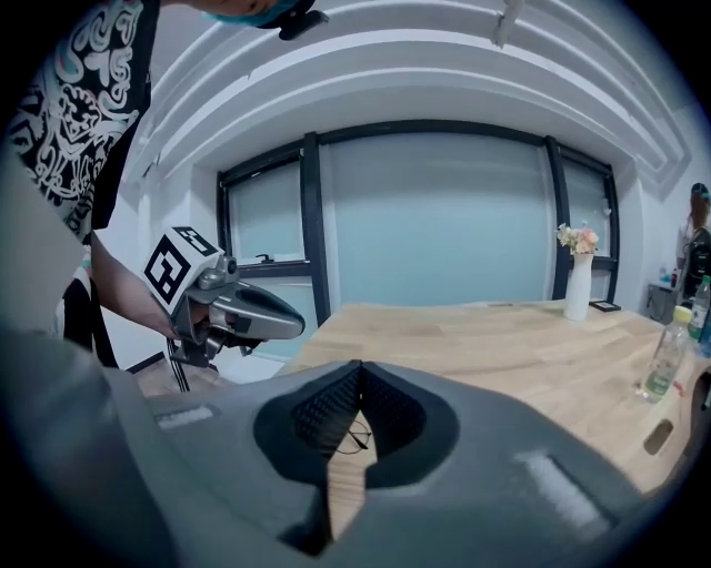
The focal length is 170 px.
Input: Compare the depth of the point at (474, 362) and the point at (448, 193). Which is farther?
Output: point at (448, 193)
Input: Compare the depth of the point at (470, 357) and the point at (299, 146). Which is farther?
Output: point at (299, 146)
Input: Compare the depth of the point at (266, 158) and the point at (440, 327). Which is farther?
Output: point at (266, 158)
Input: the depth at the point at (284, 300)? (Unit: mm) Digits only.
Output: 1295
Input: Calculate the distance from the point at (470, 357) to the point at (266, 158). (Unit: mm) Digits only.
Output: 1678
Input: If you stretched a string from the point at (440, 327) straight to the point at (474, 362), how long would it be? (Unit: mm) Digits only.
Output: 179
Input: how far is the point at (448, 193) from the point at (284, 300) in real life
(Unit: mm) Digits only.
Output: 1427
